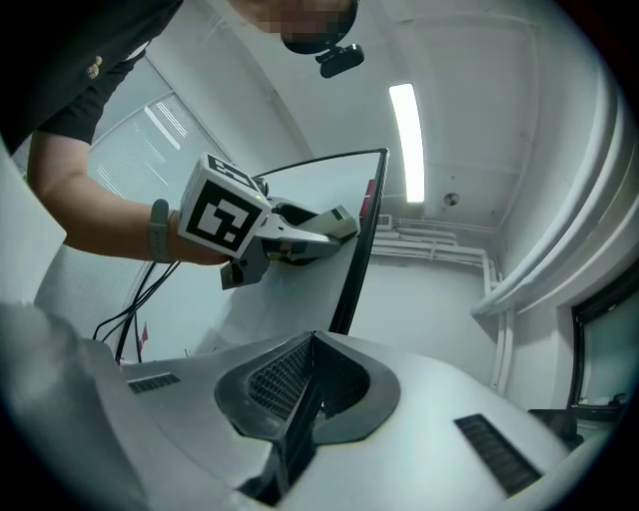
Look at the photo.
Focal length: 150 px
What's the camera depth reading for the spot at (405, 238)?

Approximately 213.6 cm

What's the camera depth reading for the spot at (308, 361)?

Approximately 9.0 cm

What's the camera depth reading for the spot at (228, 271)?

Approximately 18.4 cm

